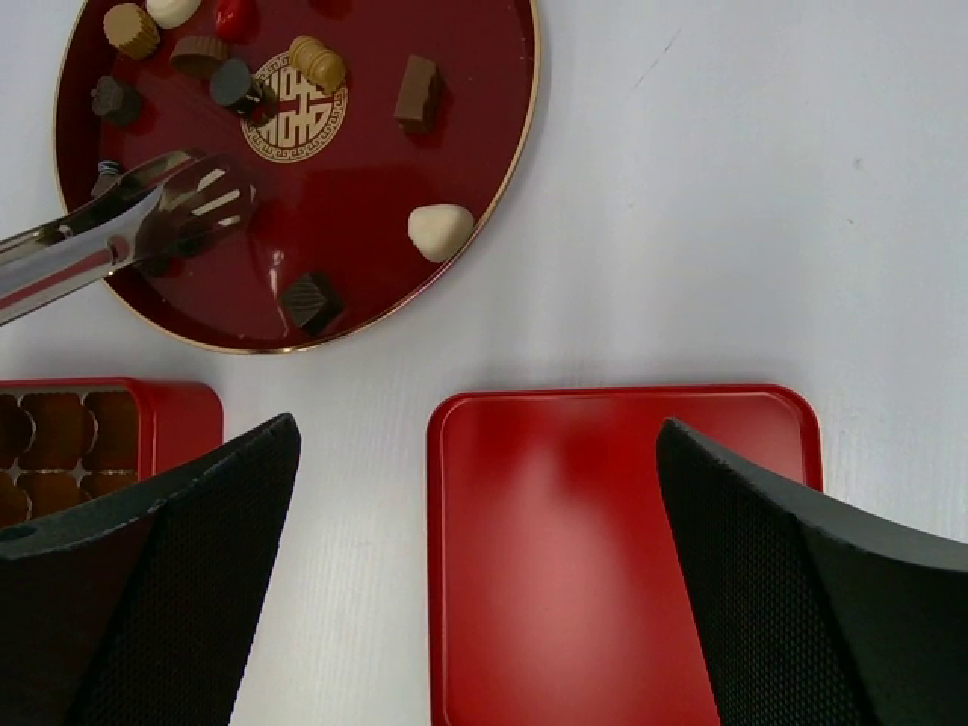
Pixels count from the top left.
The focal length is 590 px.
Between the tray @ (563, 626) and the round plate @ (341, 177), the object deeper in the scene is the round plate.
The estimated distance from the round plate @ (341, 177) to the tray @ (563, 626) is 10.5 inches.
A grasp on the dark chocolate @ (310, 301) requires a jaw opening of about 1.1 inches.
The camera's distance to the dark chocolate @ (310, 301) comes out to 12.5 inches.
